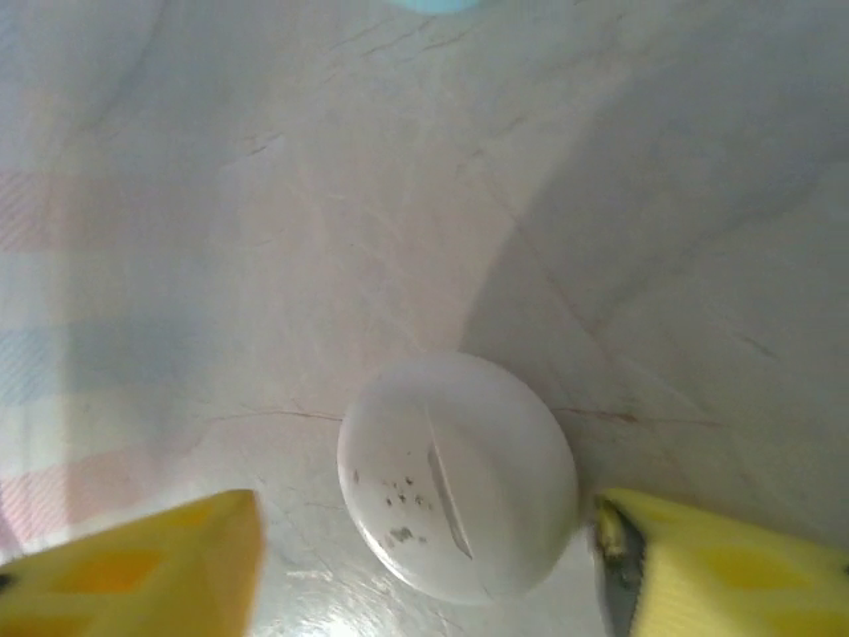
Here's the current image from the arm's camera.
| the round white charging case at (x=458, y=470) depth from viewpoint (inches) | 3.4 |
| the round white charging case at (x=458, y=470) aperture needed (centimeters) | 4.5 |
